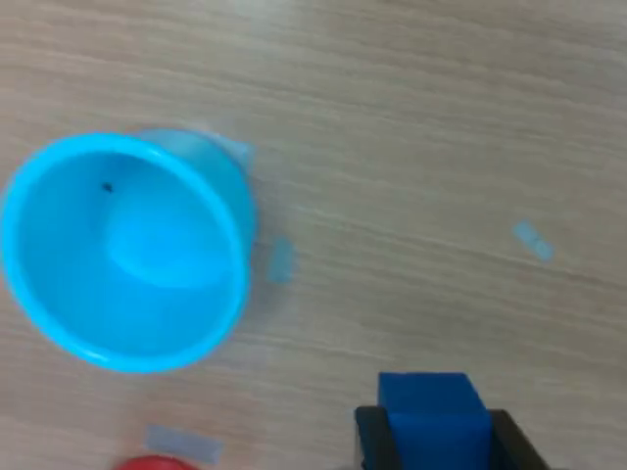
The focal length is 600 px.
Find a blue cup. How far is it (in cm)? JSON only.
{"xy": [129, 229], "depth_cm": 30.5}
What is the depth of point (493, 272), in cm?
30.3
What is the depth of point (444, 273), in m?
0.306
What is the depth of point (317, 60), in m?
0.276
